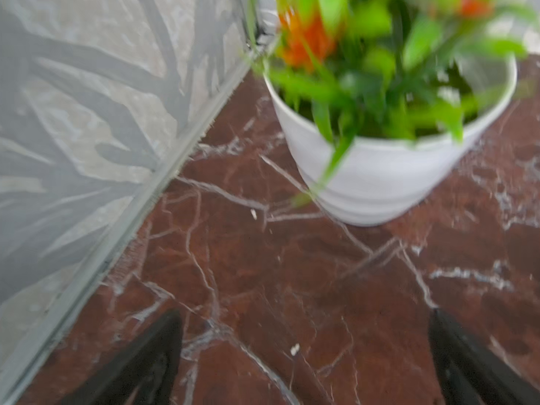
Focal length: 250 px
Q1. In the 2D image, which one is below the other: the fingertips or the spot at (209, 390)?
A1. The spot at (209, 390).

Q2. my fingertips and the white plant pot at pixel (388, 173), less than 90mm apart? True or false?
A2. True.

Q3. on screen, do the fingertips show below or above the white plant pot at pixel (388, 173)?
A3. Below.

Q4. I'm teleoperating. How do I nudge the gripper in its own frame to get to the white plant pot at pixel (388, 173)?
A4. Right 38mm; up 39mm; forward 42mm.

